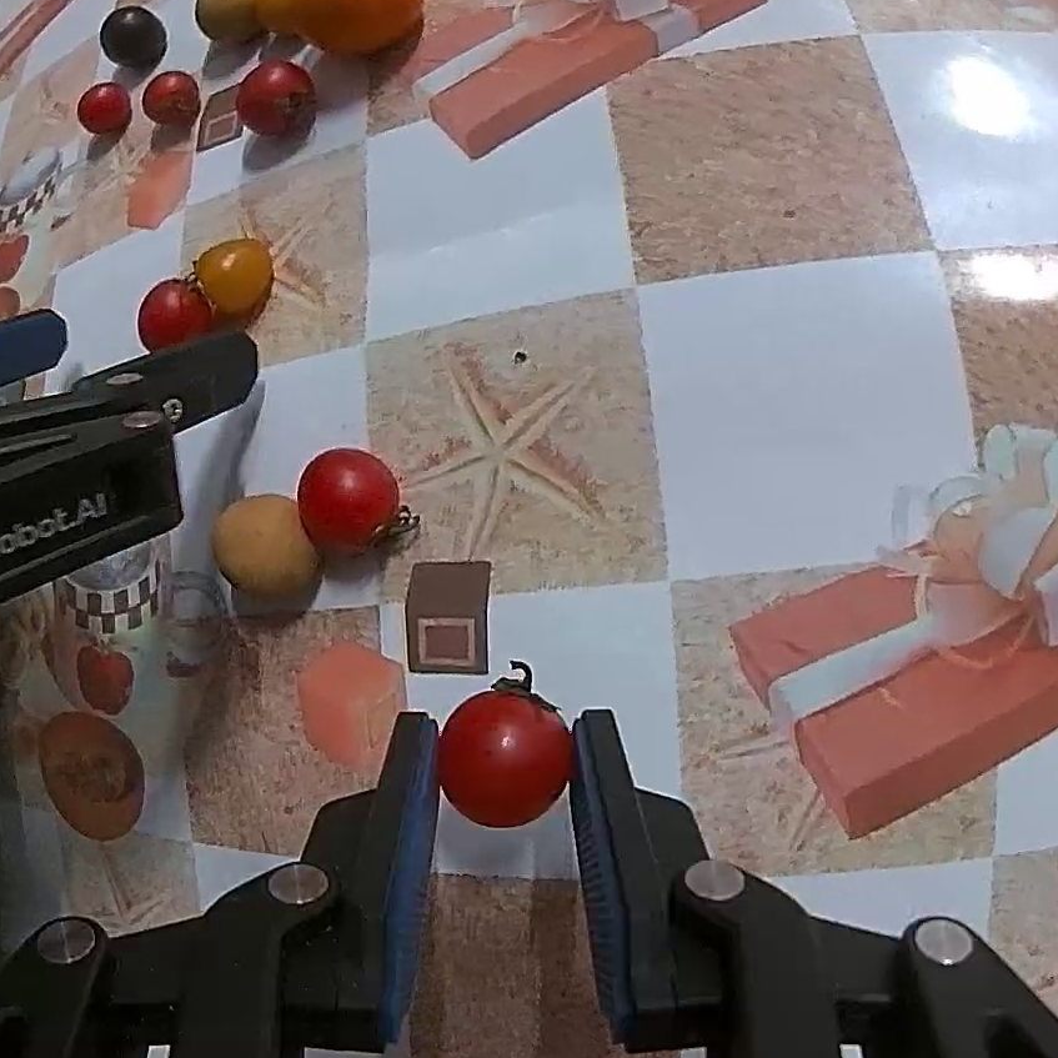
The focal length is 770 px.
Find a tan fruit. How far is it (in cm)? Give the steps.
Pixel: (264, 545)
Opposite edges: (240, 499), (286, 600)
Apparent size = √((286 − 240)² + (600 − 499)²) = 111 px
Physical size ≈ 2.5 cm
Depth = focal length × physical size / apparent size = 770 × 2.5 / 111 = 17.3 cm
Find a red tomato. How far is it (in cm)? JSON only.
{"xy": [349, 501], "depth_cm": 16.0}
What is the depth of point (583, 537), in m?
0.16
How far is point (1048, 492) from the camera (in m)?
0.13
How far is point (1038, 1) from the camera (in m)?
0.12
